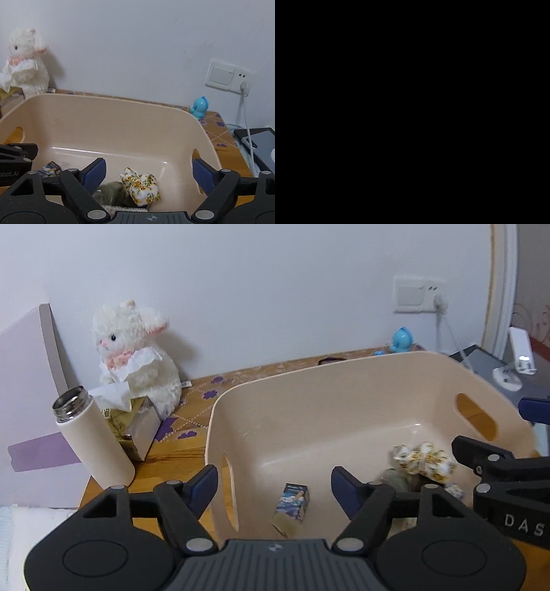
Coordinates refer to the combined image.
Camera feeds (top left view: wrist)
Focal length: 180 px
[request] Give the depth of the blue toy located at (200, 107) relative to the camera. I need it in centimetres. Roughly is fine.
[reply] 51 cm.
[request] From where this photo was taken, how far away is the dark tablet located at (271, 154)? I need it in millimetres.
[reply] 457 mm.
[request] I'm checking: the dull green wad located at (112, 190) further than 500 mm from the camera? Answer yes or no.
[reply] No.
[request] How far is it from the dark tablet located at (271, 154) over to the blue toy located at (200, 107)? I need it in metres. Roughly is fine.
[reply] 0.29 m.
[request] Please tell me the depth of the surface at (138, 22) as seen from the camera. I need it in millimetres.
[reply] 482 mm.
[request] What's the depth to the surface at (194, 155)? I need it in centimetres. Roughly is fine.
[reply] 27 cm.
